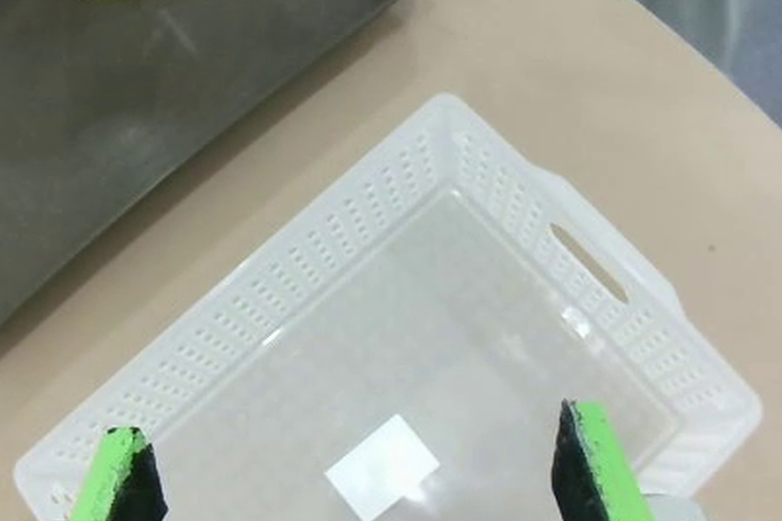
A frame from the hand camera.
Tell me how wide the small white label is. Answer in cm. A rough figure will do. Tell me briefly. 5 cm or so.
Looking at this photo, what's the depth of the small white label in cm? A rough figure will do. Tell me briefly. The depth is 36 cm.
